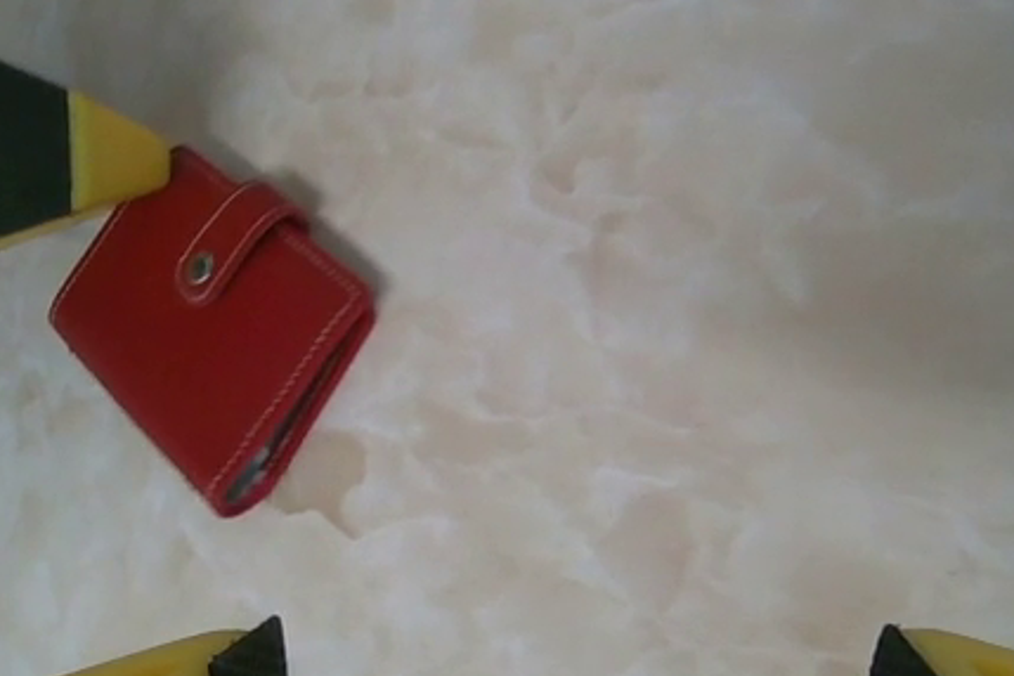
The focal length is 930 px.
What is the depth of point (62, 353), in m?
0.337
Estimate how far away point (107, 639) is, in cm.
29.4
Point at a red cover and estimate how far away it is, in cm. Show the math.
Location: (213, 320)
Edges: (128, 415), (309, 234)
Size in pixels = √((309 − 128)² + (415 − 234)²) = 256 px
Real size ≈ 8.0 cm
Depth = focal length × real size / size in pixels = 930 × 8.0 / 256 = 29.1 cm
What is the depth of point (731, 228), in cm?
22.0
